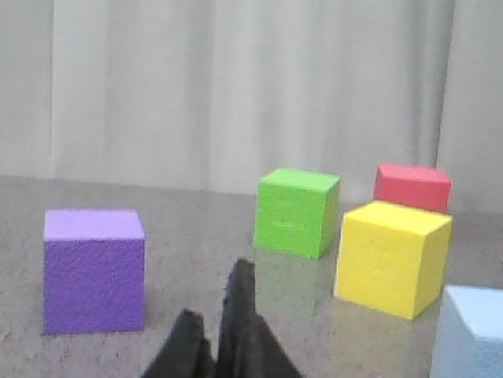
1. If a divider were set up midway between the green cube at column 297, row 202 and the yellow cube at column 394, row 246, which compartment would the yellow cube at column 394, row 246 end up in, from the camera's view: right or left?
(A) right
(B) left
A
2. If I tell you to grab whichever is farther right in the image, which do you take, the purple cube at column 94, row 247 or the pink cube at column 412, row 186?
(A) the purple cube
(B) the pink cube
B
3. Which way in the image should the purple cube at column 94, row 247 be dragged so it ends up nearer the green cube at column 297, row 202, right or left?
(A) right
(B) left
A
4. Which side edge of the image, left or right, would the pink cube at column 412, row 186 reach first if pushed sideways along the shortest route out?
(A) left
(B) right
B
